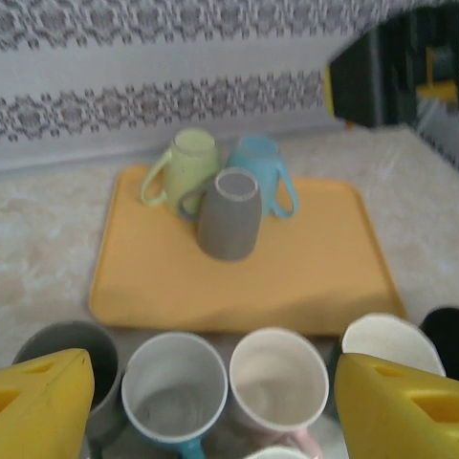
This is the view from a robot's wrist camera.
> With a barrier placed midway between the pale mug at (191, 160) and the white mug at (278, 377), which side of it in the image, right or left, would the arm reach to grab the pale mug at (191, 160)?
Left.
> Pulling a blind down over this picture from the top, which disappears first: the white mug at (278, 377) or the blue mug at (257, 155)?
The blue mug.
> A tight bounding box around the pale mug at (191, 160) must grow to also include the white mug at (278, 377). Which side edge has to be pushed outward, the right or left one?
Right.
